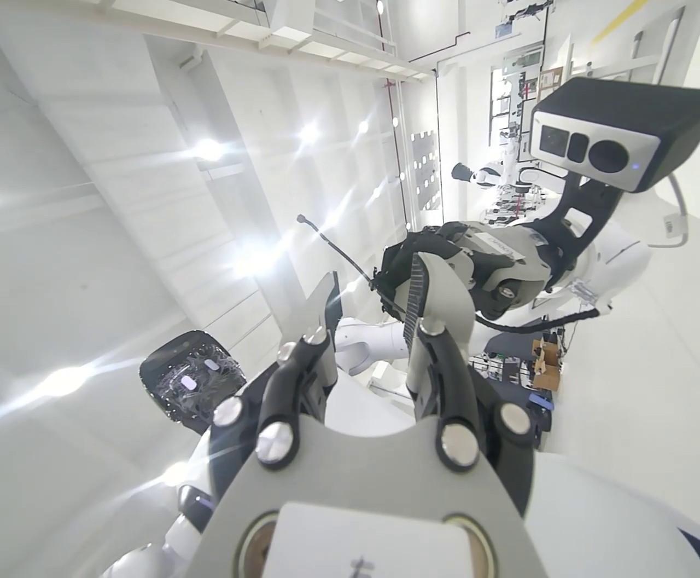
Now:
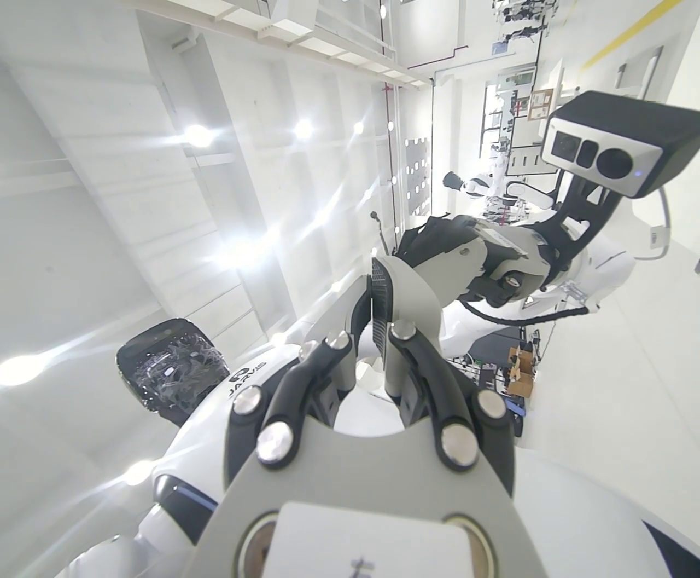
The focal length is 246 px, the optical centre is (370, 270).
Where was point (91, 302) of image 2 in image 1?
[122, 316]
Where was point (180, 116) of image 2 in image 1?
[191, 132]
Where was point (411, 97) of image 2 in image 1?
[414, 91]
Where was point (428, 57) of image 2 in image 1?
[429, 48]
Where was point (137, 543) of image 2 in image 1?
[164, 552]
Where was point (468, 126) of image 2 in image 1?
[475, 114]
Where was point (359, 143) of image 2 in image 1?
[365, 142]
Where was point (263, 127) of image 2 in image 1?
[270, 136]
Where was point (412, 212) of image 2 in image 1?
[423, 207]
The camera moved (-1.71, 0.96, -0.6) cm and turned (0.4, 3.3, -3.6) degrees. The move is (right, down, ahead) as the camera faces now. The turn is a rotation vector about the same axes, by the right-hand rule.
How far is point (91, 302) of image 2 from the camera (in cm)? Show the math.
Same point in image 1: (122, 316)
Lens distortion: small
Without the rotation = (122, 316) rotated by (-0.4, -3.3, 3.6) degrees = (89, 304)
Parallax in x = 89 - 91 = -2 px, too small to triangulate
Depth: about 337.0 cm
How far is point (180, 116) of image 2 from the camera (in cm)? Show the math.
Same point in image 1: (191, 132)
Lens distortion: small
Without the rotation = (191, 132) rotated by (-0.4, -3.3, 3.6) degrees = (179, 116)
Parallax in x = 179 - 180 = -1 px, too small to triangulate
Depth: about 376.1 cm
